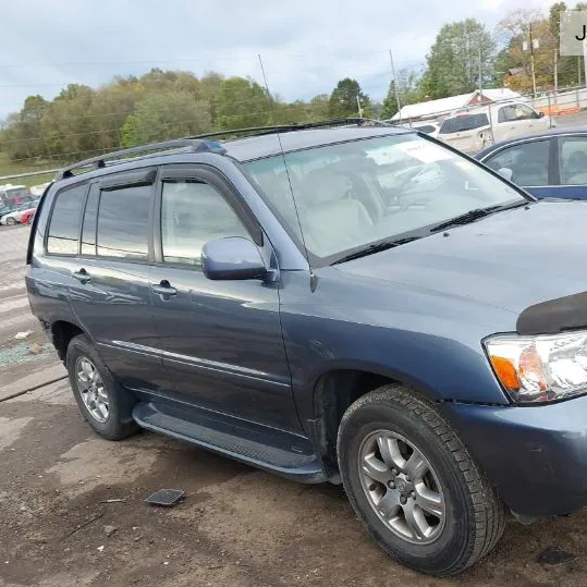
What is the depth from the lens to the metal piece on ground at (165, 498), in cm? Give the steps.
Edges: (146, 498), (184, 498)
Physical size across the view: about 22.0 cm
Size in pixels = 184 - 146 = 38 px
Focal length: about 750 px
Distance = focal length * physical size / size in pixels = 750 * 22.0 / 38 = 434.2 cm
